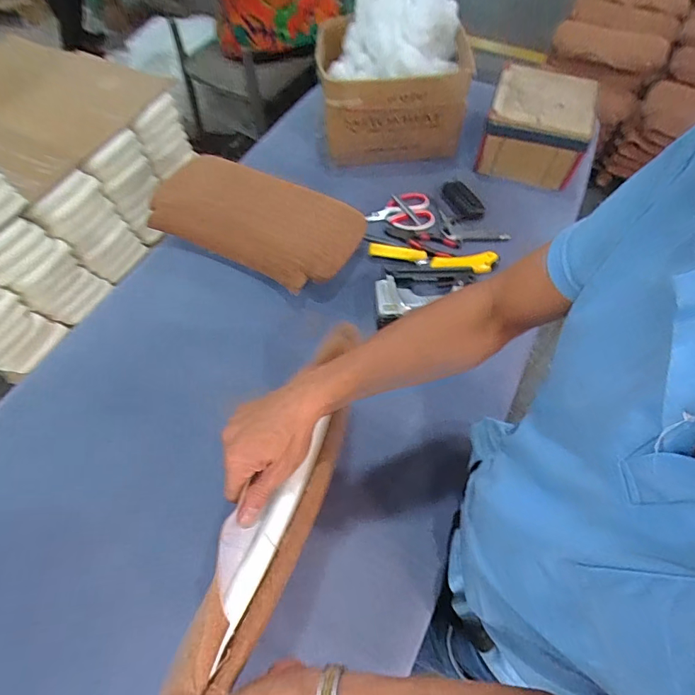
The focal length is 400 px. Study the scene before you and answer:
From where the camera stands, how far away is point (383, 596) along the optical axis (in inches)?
21.81

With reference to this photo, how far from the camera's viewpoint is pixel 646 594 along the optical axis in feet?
0.650

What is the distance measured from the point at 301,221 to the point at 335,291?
146 mm

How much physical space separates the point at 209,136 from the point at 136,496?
6.745ft

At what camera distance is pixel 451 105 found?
2.636ft

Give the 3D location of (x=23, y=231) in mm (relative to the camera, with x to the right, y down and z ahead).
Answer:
(-990, -354, 1223)

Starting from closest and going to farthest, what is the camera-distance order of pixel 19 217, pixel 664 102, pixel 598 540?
pixel 598 540, pixel 19 217, pixel 664 102

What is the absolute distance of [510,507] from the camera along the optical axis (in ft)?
1.128

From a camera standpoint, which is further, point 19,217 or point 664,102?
point 664,102

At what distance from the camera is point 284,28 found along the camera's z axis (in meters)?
1.553

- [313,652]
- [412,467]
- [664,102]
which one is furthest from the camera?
[664,102]

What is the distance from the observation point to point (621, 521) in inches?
9.16

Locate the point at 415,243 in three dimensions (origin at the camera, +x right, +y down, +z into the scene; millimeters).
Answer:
(136, -208, 805)

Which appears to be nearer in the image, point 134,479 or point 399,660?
point 399,660

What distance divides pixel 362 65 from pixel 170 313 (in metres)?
0.605

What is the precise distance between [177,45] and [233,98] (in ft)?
1.716

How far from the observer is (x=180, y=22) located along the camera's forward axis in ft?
6.610

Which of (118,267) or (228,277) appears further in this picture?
(118,267)

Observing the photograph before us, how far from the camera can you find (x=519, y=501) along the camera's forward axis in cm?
33.6

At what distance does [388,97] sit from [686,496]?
2.633ft

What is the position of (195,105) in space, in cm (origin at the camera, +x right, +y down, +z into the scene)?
(-75.3, -120.2, 198.5)

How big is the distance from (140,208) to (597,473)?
1744 millimetres

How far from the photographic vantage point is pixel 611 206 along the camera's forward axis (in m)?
0.298
